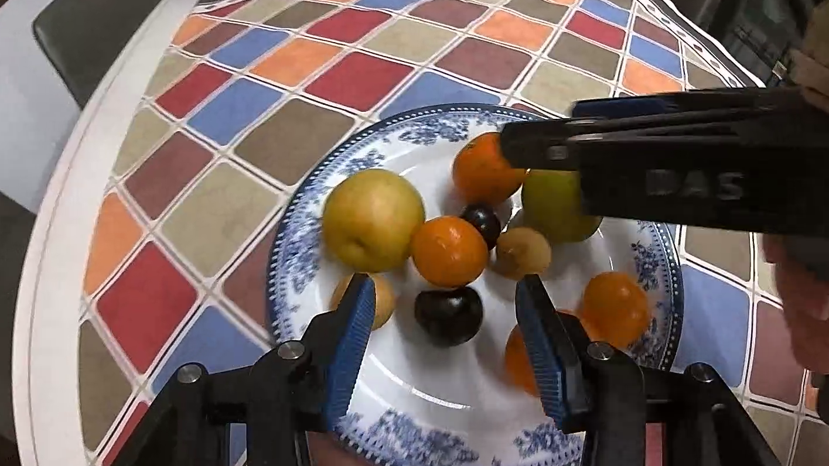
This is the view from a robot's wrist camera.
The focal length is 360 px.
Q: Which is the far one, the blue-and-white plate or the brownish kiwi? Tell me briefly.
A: The brownish kiwi, by depth.
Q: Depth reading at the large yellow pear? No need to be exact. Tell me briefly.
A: That's 6 inches.
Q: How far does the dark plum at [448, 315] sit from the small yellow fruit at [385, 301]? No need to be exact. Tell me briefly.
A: My estimate is 1 inch.
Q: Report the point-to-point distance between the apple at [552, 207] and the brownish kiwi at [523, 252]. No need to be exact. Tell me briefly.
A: About 1 inch, straight-line.
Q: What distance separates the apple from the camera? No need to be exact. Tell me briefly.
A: Roughly 7 inches from the viewpoint.
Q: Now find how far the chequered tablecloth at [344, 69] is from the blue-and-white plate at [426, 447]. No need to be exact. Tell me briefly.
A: Best guess: 11 inches.
